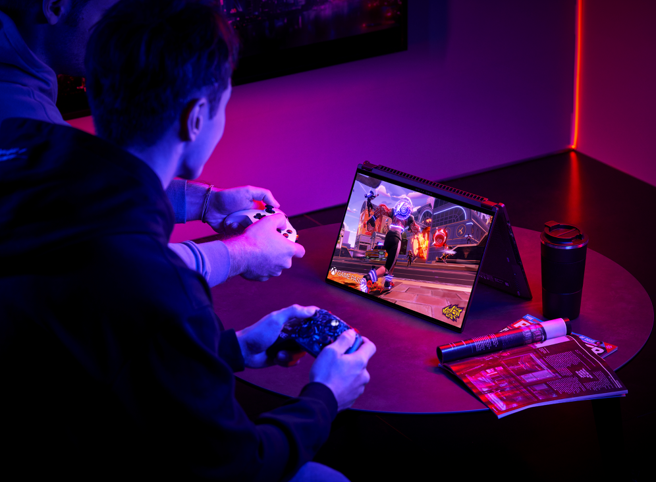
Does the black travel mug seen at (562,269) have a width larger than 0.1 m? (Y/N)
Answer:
N
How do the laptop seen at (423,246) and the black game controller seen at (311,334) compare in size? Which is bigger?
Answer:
Looking at the laptop seen at (423,246) and the black game controller seen at (311,334), the one that is larger in reality is the laptop.
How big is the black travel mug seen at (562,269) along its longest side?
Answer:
The maximum extent of the black travel mug seen at (562,269) is roughly 0.16 m.
